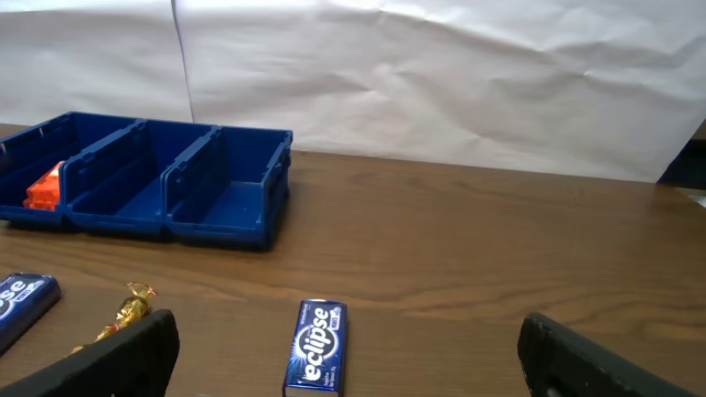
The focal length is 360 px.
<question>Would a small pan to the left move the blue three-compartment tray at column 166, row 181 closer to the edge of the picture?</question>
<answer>no</answer>
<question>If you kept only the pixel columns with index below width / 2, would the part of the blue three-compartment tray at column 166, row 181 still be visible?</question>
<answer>yes</answer>
